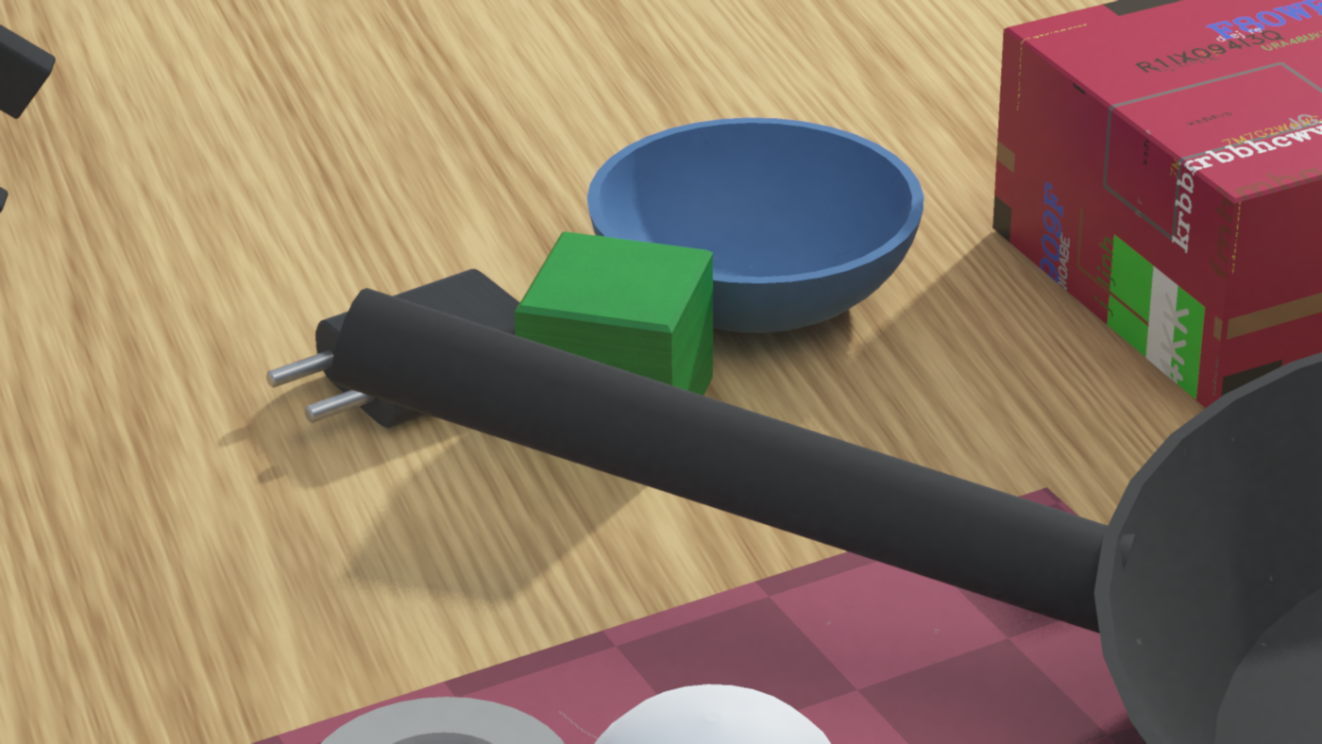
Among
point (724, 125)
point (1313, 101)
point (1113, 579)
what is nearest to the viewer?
point (1113, 579)

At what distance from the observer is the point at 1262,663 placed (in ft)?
2.35

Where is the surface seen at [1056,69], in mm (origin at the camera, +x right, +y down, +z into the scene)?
(99, -76, 835)

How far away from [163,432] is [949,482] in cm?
21.3

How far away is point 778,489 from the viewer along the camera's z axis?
0.69m

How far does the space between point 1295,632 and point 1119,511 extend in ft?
0.20

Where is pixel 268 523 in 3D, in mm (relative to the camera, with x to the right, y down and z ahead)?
(-91, 35, 773)

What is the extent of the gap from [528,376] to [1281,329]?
20.6cm

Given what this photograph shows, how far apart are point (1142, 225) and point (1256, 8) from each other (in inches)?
3.21

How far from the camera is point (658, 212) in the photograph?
87.2cm

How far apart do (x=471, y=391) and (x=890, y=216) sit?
0.19 metres

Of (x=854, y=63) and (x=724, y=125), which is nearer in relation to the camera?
(x=724, y=125)

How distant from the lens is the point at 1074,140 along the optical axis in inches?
32.90

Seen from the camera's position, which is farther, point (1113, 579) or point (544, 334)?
point (544, 334)

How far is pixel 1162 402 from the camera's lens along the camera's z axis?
2.673ft

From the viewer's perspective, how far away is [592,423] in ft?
2.29

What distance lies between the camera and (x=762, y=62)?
0.97 m

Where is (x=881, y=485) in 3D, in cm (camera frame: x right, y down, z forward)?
(4.6, 2.4, 69.1)

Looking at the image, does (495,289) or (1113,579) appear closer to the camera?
(1113,579)

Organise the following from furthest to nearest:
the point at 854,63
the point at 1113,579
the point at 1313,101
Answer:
the point at 854,63, the point at 1313,101, the point at 1113,579

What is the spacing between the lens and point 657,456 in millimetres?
697

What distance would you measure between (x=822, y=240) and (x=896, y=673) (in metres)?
0.18

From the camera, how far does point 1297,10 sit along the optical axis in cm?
86.0
